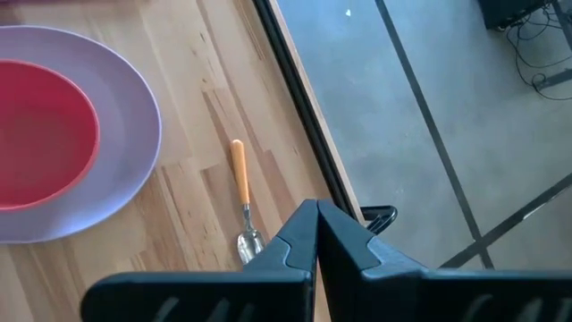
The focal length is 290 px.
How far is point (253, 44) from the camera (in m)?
0.489
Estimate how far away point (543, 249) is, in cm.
202.2
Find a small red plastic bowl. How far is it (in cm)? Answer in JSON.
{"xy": [48, 117], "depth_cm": 34.7}
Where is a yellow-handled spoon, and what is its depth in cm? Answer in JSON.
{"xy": [251, 240], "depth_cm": 42.4}
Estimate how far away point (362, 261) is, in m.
0.063
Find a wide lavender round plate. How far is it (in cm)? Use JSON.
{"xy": [50, 47], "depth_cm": 35.9}
